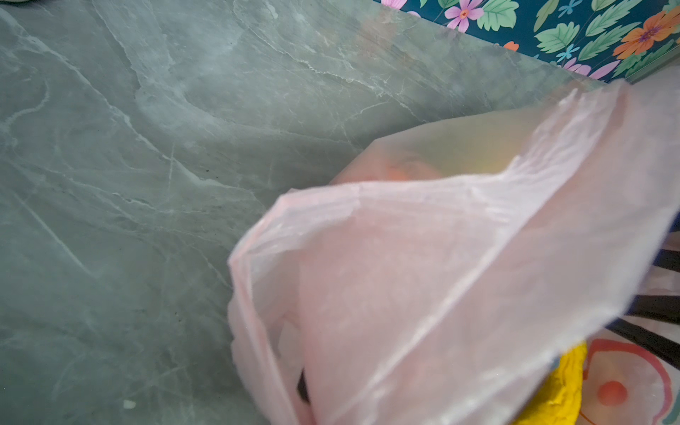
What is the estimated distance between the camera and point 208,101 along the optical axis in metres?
0.193

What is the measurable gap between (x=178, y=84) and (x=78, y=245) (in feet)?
0.421

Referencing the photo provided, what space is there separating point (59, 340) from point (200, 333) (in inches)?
2.58

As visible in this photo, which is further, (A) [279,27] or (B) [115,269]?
(A) [279,27]

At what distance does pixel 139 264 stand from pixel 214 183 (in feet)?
0.212

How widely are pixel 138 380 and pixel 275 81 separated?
225mm

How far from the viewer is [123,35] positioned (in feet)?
0.625

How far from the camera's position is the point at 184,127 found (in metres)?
0.179

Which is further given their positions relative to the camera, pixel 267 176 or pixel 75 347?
pixel 267 176

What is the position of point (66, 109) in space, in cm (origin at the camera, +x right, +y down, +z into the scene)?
(-17.5, -6.7, 15.9)

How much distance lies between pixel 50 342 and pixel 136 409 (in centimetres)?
5.4

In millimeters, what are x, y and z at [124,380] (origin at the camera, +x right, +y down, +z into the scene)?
(-105, 80, 123)

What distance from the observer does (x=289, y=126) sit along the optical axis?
0.683 ft

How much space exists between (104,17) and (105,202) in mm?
155

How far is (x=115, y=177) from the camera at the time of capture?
0.154 m

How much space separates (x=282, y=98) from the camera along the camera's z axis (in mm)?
217

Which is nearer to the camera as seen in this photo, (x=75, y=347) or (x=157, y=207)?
(x=75, y=347)

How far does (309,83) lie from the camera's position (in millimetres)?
233

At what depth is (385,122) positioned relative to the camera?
0.807 feet

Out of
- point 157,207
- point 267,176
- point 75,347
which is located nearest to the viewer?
point 75,347

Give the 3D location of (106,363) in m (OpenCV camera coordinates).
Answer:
(-0.114, 0.072, 0.123)

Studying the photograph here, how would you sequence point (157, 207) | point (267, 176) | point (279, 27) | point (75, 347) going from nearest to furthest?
point (75, 347)
point (157, 207)
point (267, 176)
point (279, 27)

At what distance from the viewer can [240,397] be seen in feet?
0.441
